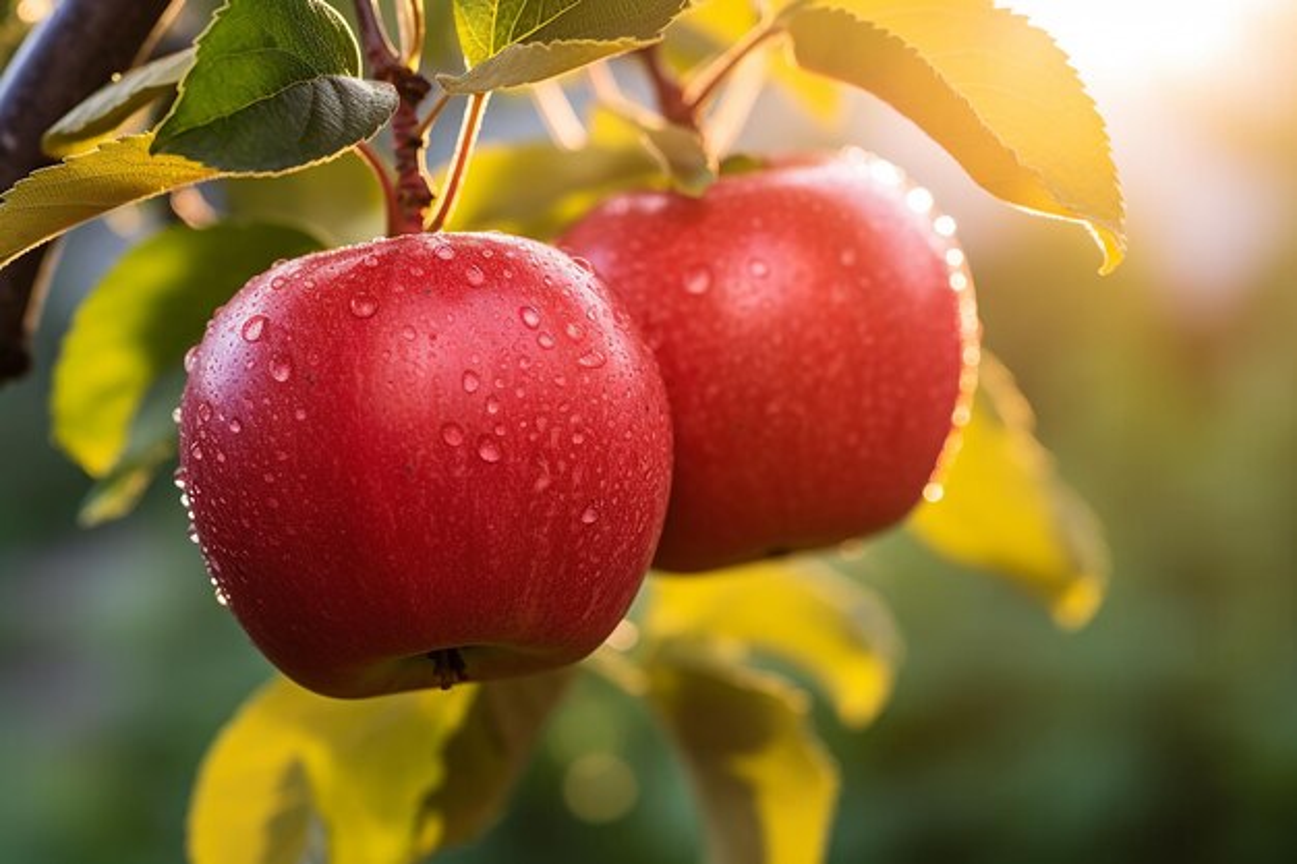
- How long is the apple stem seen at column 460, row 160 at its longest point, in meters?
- 0.023 m
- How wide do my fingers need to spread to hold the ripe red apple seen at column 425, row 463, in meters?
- 0.075 m
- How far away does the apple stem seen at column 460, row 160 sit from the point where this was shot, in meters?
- 0.456 m
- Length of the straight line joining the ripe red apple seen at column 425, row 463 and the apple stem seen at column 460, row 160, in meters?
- 0.061 m
